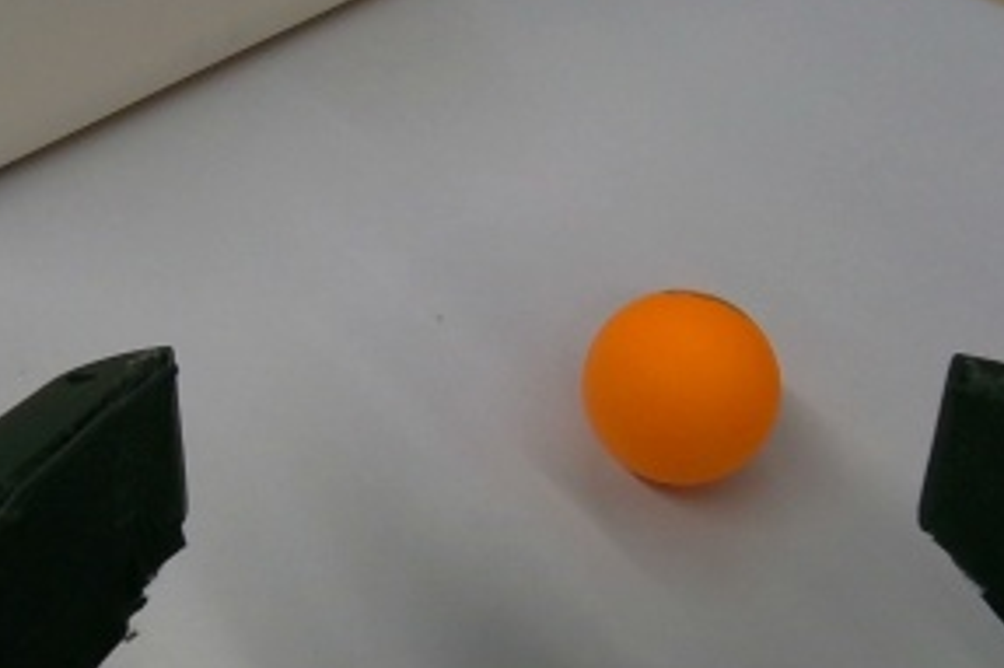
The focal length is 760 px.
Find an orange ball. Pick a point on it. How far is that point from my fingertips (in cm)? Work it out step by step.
Where the fingertips would meet: pixel (534, 358), depth: about 11.2 cm
Orange ball: pixel (683, 389), depth: about 14.5 cm
Forward = object depth - fingertip depth = 14.5 - 11.2 = 3.3 cm
Right of the fingertips: about 3.1 cm
Down from the fingertips: about 0.8 cm
Total distance = sqrt(forward^2 + right^2 + down^2) = sqrt(3.3^2 + 3.1^2 + 0.8^2) = 4.6 cm
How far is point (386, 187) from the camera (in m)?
0.226
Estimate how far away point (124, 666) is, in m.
0.148
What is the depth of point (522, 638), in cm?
14.8
